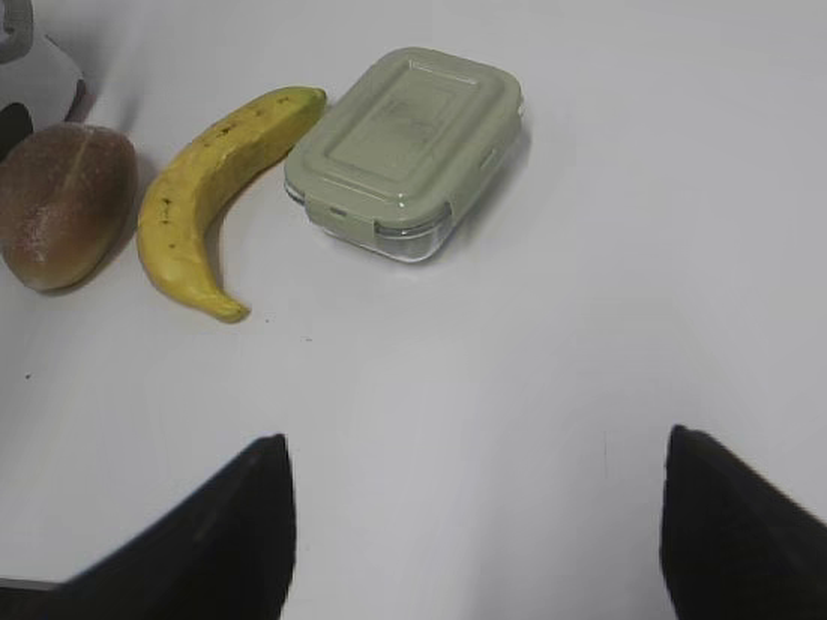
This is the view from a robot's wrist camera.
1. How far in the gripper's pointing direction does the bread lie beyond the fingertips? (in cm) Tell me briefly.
31.6 centimeters.
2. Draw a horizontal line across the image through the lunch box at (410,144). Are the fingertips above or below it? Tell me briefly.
In the image, the fingertips are below the lunch box at (410,144).
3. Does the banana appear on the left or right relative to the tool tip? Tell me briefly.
Easy: left.
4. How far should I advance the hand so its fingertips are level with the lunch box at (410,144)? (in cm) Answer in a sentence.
That'd be 32.5 centimeters.
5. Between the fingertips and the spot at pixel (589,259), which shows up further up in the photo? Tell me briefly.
In the photo, the spot at pixel (589,259) appears further up.
